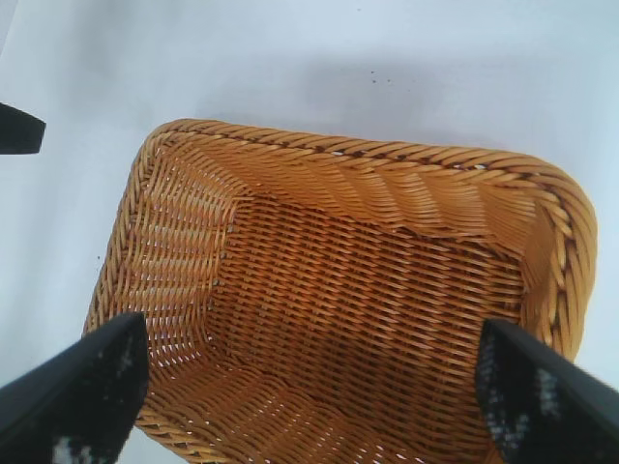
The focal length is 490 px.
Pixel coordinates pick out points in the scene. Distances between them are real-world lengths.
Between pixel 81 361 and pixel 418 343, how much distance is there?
0.752 feet

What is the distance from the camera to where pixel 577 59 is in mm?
280

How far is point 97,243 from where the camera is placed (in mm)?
455

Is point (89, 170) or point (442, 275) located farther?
point (89, 170)

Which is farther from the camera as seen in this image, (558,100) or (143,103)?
(143,103)

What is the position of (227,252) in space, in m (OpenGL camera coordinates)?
(-0.064, -0.024, -0.373)

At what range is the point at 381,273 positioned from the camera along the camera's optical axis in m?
0.310

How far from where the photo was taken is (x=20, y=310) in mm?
490

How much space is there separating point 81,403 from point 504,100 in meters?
0.281

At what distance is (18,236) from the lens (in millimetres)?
512

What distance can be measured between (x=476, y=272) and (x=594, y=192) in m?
0.073

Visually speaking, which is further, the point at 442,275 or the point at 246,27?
the point at 246,27

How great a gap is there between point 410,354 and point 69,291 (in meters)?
0.328

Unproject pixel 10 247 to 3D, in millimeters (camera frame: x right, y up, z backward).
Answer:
(-310, -27, -514)

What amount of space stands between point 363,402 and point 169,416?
11.3cm

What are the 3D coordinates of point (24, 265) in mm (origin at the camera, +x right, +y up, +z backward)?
(-288, -44, -501)

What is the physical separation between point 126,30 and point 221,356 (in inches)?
13.07

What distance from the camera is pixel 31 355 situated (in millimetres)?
473

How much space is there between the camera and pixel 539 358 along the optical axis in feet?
0.319

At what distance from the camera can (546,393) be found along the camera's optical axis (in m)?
0.091

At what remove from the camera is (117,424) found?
0.343ft
